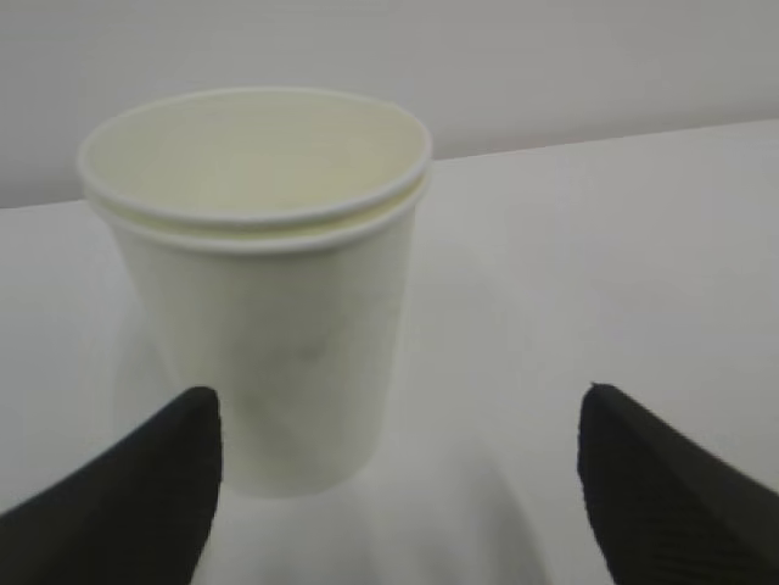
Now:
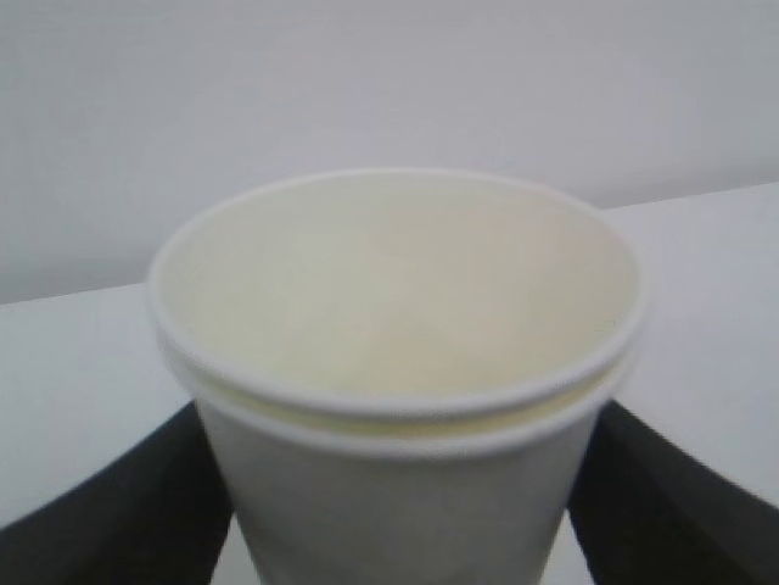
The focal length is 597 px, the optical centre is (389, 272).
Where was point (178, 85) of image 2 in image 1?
[156, 18]
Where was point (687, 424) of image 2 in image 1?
[564, 307]
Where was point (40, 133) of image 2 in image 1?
[36, 58]
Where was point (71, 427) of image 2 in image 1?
[68, 299]
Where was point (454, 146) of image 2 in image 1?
[407, 83]
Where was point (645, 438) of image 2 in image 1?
on the gripper
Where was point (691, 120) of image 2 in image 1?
[625, 66]
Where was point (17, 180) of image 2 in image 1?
[16, 100]
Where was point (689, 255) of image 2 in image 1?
[605, 185]
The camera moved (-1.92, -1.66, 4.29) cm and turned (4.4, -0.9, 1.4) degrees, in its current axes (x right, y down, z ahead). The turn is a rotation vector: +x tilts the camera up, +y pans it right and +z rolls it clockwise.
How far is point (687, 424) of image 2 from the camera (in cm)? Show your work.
Match in image 1: (564, 307)
Lens distortion: small
Corrected for the turn = (564, 307) rotated by (-4.4, 0.9, -1.4) degrees = (577, 349)
Parallax in x = 577 − 687 = -110 px
Pixels from centre = 577 − 389 = 188 px
Depth = (focal length × move right − pixels from centre × move ahead) / parallax = (597 × (-1.92) − 188 × 4.29) / (-110) = (-1146.24 − 806.52) / (-110) = -1952.76 / (-110) = 17.8 cm
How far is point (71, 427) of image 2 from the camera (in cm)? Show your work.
Match in image 1: (68, 299)
Lens distortion: small
Corrected for the turn = (68, 299) rotated by (-4.4, 0.9, -1.4) degrees = (79, 353)
Parallax in y = 353 − 427 = -74 px
Pixels from centre = 353 − 272 = 81 px
Depth = (focal length × move down − pixels from centre × move ahead) / parallax = (597 × (-1.66) − 81 × 4.29) / (-74) = (-991.02 − 347.49) / (-74) = -1338.51 / (-74) = 18.1 cm
